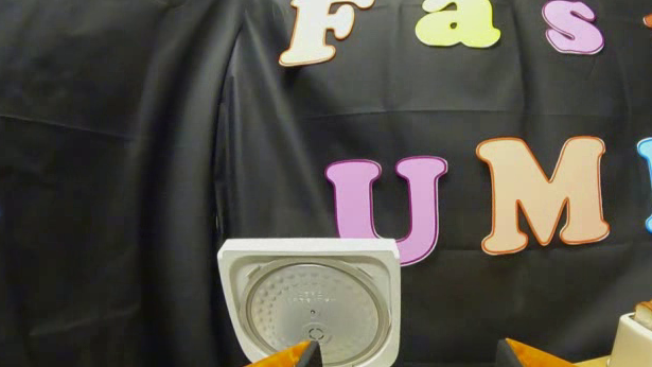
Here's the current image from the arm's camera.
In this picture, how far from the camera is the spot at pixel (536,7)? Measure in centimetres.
77 cm
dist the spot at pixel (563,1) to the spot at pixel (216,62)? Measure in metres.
1.12 m
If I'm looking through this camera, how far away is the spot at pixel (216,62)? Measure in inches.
37 in
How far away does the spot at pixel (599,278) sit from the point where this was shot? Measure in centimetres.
63 cm
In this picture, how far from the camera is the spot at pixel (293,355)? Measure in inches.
5 in
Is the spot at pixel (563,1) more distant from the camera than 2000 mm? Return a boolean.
false
